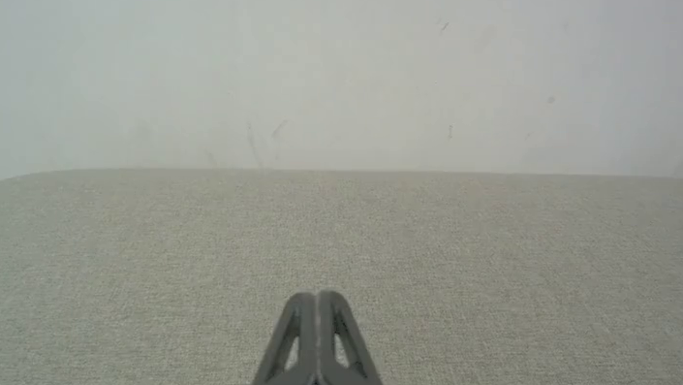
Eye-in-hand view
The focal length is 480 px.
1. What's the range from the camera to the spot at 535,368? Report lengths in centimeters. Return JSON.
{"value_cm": 24}
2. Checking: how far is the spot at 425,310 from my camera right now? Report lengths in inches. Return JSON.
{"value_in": 11}
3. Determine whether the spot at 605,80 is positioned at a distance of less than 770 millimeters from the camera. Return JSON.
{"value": true}
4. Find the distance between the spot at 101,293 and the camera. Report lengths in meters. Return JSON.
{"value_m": 0.29}
